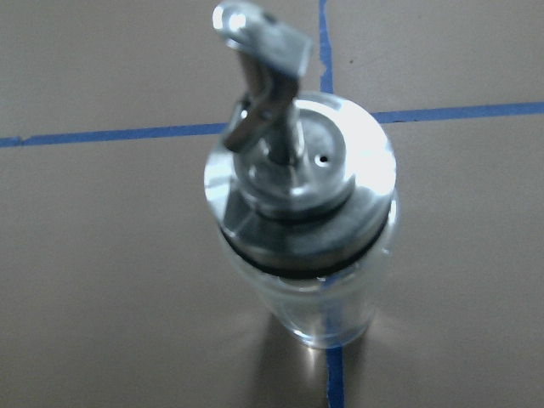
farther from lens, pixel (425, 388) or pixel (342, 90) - Pixel (342, 90)
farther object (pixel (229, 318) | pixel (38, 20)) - Pixel (38, 20)
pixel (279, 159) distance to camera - 9.6 cm
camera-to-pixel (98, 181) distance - 31.4 cm
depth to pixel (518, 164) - 27.1 cm
